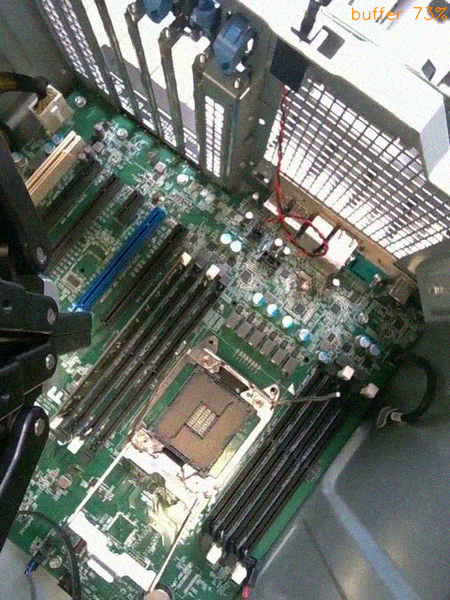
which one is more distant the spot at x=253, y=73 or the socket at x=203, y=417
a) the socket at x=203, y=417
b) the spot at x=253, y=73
a) the socket at x=203, y=417
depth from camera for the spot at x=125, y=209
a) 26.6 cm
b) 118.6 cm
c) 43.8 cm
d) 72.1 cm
a) 26.6 cm
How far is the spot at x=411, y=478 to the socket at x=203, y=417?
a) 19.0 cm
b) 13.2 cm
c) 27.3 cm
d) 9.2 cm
b) 13.2 cm
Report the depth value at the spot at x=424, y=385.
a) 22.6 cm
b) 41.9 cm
a) 22.6 cm
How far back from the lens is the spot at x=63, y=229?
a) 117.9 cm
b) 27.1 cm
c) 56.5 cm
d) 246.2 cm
b) 27.1 cm
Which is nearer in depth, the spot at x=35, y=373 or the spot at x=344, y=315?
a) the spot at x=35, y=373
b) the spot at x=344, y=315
a) the spot at x=35, y=373
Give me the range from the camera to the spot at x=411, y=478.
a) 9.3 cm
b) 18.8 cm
b) 18.8 cm
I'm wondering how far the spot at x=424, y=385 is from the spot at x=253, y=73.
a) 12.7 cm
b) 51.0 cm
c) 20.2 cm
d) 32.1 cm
c) 20.2 cm
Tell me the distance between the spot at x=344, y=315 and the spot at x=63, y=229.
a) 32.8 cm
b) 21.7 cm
b) 21.7 cm
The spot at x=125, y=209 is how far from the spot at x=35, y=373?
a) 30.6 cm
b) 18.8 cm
b) 18.8 cm
